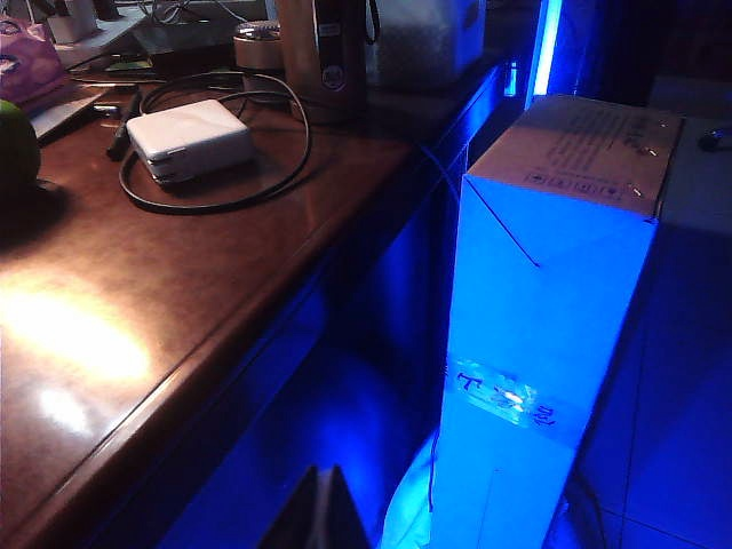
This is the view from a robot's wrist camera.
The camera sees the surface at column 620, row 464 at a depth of 103.1 cm.
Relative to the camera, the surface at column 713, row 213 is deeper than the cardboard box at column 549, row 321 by 137.9 cm.
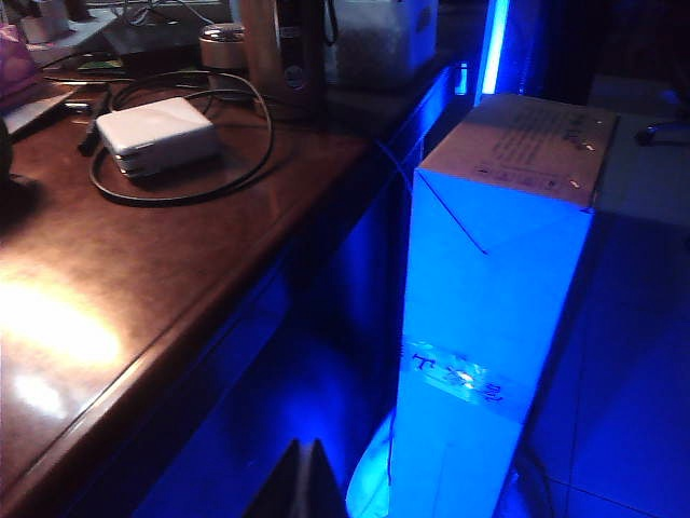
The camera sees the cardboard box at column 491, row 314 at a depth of 36.6 cm.
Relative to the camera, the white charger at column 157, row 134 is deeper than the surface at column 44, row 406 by 17.1 cm.
